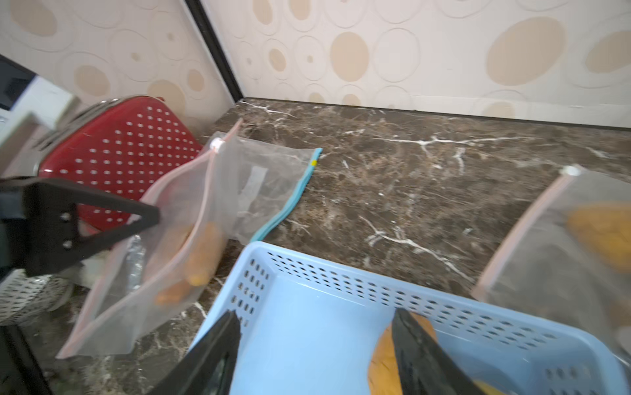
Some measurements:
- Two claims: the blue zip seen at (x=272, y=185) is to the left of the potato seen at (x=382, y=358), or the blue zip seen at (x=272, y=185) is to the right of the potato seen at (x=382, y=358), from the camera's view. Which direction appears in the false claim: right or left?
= right
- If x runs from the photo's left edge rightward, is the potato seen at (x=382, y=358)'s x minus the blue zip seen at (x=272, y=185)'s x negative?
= no
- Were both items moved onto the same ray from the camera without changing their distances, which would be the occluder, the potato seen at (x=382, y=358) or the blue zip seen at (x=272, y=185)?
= the potato
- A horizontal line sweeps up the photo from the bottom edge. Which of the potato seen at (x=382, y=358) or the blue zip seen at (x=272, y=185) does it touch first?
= the potato
